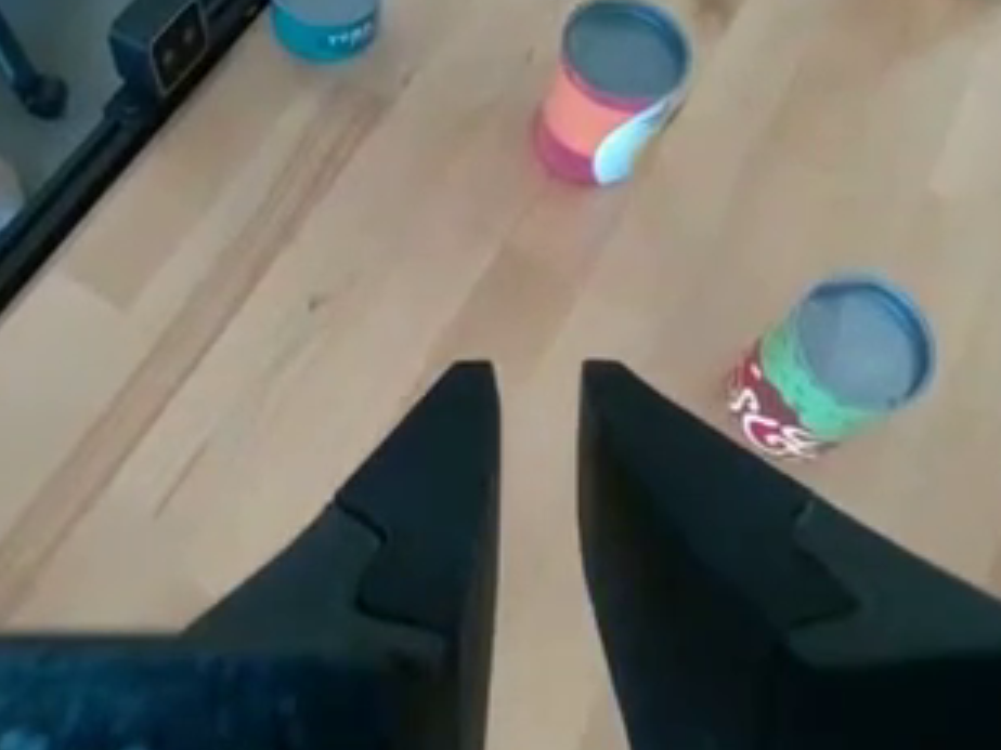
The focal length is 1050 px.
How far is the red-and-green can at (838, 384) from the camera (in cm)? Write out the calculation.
True size ≈ 5.7 cm
Endpoints: (794, 310), (864, 427)
Size in pixels = √((864 - 794)² + (427 - 310)²) = 136 px
Depth = focal length · true size / size in pixels = 1050 · 5.7 / 136 = 44.0 cm
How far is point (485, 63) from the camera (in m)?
0.608
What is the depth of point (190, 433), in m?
0.495
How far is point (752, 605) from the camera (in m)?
0.060
